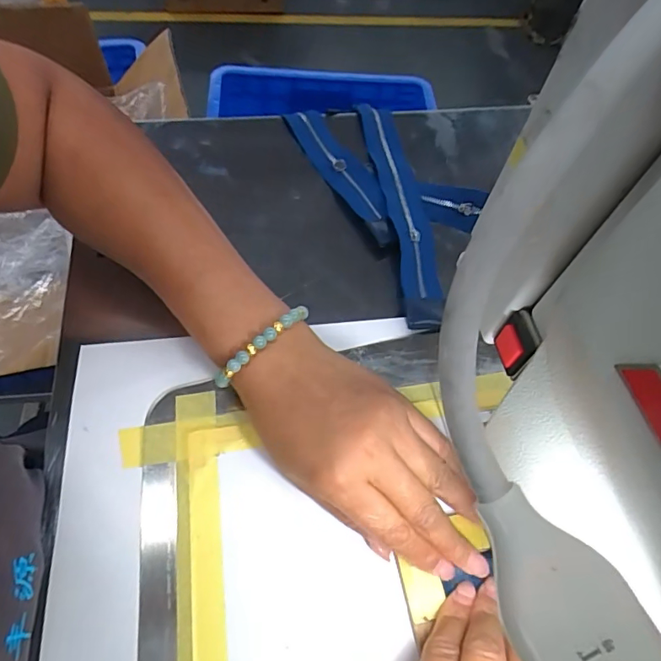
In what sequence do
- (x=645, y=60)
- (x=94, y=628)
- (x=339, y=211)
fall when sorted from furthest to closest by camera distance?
(x=339, y=211) > (x=94, y=628) > (x=645, y=60)

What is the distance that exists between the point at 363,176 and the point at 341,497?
0.28 metres

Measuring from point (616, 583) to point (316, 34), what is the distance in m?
2.53

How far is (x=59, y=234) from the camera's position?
0.49m

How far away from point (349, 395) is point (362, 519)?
60 millimetres

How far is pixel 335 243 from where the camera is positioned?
0.37 meters

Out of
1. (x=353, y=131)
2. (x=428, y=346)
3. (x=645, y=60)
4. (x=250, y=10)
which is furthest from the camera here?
(x=250, y=10)

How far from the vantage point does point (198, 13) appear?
2.07 m

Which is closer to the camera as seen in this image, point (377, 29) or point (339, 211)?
point (339, 211)

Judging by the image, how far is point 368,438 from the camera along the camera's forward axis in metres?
0.22

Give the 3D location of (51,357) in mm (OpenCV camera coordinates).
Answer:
(-277, 27, 472)

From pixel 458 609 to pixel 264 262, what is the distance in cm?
25.1

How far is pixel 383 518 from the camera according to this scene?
9.06 inches

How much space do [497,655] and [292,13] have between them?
2424 mm

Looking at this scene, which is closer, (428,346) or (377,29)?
(428,346)

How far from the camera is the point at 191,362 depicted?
0.31 meters

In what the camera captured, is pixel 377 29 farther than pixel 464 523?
Yes

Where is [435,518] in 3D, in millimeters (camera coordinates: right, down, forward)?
(52, 94, 236)

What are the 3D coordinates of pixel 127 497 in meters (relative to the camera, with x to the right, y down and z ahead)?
(-0.114, 0.094, 0.267)

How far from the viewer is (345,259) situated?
363mm

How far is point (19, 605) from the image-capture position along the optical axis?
0.631 ft

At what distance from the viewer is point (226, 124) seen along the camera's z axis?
438 mm

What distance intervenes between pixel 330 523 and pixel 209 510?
0.07 meters
